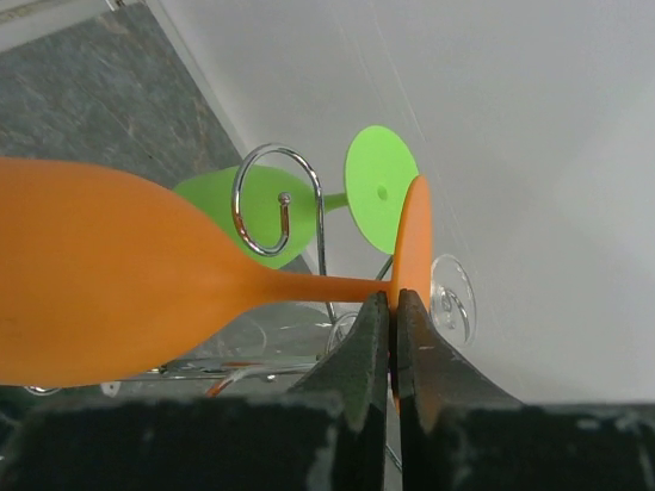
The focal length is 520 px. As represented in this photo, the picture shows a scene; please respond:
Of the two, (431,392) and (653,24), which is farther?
(653,24)

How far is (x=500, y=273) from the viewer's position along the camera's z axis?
698mm

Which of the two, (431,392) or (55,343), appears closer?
(431,392)

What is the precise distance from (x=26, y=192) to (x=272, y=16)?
50.6cm

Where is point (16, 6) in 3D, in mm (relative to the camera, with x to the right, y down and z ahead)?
(-279, -218, 508)

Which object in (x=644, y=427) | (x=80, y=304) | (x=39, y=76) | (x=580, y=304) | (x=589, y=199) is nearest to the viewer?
(x=644, y=427)

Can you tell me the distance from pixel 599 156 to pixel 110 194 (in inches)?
21.15

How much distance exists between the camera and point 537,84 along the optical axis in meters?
0.52

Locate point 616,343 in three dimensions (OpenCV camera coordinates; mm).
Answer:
(415, 143, 690)

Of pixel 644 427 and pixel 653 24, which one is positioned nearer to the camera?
pixel 644 427

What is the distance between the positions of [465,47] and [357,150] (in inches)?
12.73

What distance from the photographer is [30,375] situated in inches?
6.35

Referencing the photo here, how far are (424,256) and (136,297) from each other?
0.09m

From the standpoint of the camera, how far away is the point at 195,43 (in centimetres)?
65.7

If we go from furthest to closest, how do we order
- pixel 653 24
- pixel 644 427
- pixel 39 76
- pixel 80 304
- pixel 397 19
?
pixel 397 19
pixel 39 76
pixel 653 24
pixel 80 304
pixel 644 427

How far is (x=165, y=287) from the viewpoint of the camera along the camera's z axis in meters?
0.16

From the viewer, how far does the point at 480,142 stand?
59.1 centimetres

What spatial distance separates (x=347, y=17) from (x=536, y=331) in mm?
510

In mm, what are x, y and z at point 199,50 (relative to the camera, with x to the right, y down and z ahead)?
(-154, -241, 660)

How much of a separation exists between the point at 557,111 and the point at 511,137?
0.196 ft

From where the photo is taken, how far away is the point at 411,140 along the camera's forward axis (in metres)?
0.63

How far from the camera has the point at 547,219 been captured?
0.62 metres

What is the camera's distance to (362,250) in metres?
0.77
